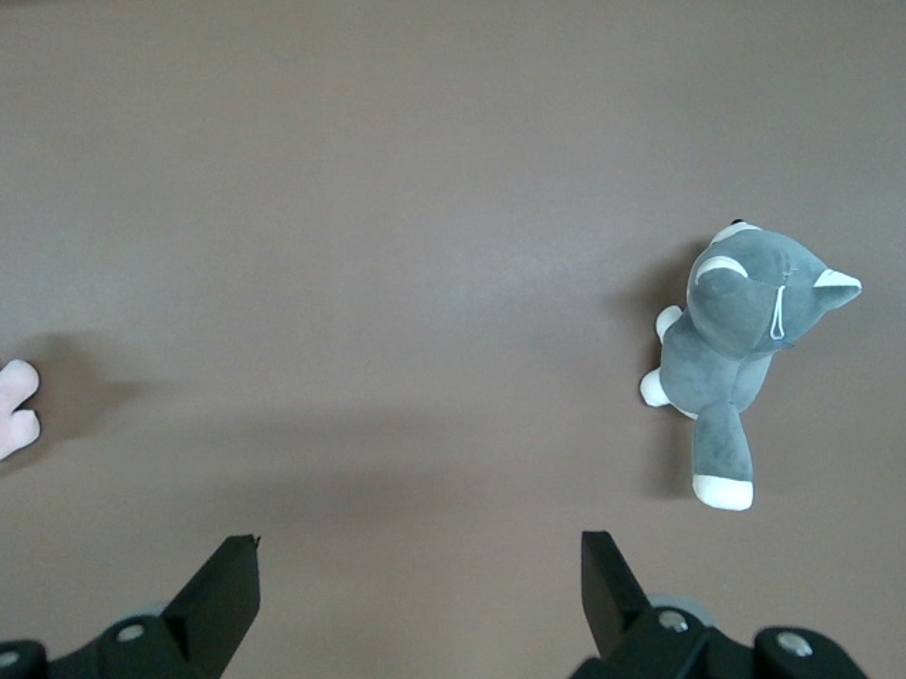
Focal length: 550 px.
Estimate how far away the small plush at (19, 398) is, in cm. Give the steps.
Physical size ≈ 9.4 cm
Edges: (19, 361), (19, 449)
Apparent size = 449 - 361 = 88 px
Distance from the camera = focal length × physical size / apparent size = 550 × 9.4 / 88 = 58.8 cm
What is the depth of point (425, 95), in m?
0.602
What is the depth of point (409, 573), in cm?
61.8
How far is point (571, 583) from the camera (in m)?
0.621
